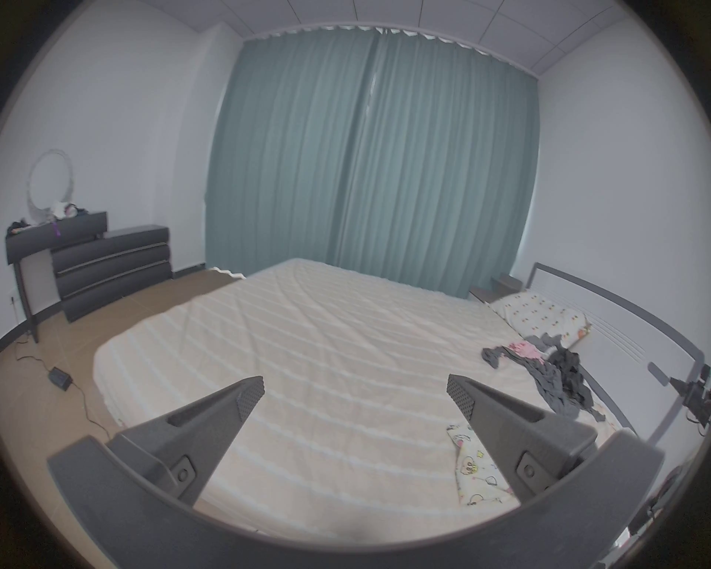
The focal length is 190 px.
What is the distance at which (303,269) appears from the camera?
1.332m

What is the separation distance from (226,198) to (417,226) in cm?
195.1

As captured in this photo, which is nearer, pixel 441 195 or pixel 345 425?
pixel 345 425

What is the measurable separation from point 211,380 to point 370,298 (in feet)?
2.796

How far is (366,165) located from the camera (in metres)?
1.478

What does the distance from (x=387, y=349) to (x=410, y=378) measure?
147 mm

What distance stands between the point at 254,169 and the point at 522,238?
2.697 metres

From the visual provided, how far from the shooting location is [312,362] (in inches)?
21.34

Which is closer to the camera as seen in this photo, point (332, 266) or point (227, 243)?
point (332, 266)

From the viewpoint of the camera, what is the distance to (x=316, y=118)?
137.6 centimetres

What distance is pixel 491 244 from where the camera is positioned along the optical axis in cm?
157.3

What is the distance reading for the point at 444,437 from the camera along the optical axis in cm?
35.6

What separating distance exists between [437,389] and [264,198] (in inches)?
78.12

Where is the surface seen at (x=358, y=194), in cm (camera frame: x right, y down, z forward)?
(3.5, -77.6, 156.8)

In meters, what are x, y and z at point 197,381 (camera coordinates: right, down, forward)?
(-0.384, 0.238, 0.360)

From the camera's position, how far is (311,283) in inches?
43.66

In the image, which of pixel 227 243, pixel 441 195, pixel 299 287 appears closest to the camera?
pixel 299 287

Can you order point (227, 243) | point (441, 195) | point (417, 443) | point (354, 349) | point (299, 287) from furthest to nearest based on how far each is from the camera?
point (227, 243) → point (441, 195) → point (299, 287) → point (354, 349) → point (417, 443)

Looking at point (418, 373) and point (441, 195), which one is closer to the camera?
point (418, 373)

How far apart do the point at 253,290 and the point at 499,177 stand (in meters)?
2.132

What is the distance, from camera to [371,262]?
1.740 meters

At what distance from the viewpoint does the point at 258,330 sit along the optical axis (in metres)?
0.618

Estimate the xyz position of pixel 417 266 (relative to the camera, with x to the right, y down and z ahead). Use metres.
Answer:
(0.570, -0.167, 1.691)
